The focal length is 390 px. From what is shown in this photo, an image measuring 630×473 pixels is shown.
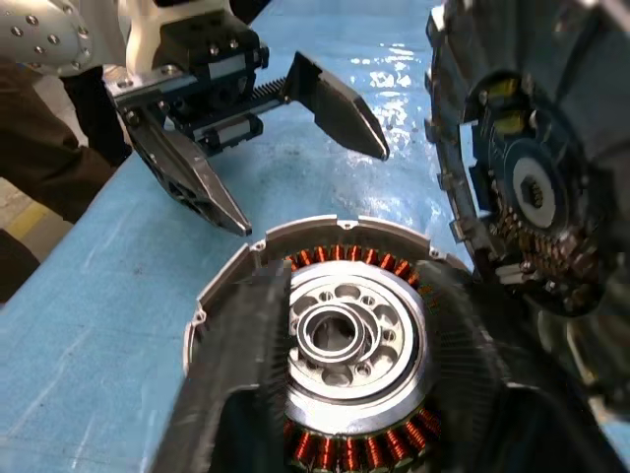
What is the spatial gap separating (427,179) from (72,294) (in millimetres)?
185

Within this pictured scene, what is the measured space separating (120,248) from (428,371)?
156 mm

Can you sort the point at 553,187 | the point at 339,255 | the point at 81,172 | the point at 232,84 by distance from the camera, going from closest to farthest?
1. the point at 553,187
2. the point at 339,255
3. the point at 232,84
4. the point at 81,172

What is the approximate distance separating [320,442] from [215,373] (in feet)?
0.122

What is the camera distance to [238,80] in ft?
0.627

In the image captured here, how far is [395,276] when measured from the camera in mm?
108

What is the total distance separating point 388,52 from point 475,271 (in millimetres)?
289

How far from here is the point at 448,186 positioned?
0.382 feet

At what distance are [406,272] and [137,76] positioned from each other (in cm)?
13.7

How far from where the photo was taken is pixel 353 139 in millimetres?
181

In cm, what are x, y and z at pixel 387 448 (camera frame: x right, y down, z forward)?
(1.6, 4.5, 8.4)

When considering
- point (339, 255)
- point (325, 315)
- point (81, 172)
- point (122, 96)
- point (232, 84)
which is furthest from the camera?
point (81, 172)

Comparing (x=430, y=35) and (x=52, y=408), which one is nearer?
(x=430, y=35)

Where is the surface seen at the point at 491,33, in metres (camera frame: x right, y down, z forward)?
(0.032, -0.037, 0.069)

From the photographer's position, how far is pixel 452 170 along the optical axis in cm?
11.2

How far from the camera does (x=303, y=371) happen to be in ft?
0.304

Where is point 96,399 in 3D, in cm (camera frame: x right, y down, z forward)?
(-7.5, 5.7, 13.6)

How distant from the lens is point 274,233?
0.450 feet

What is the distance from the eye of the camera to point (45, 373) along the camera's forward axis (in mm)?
143

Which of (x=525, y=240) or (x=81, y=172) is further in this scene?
(x=81, y=172)

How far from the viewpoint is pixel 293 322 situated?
0.099 metres

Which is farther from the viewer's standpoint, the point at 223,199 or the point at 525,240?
the point at 223,199

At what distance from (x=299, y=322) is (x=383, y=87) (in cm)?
25.0
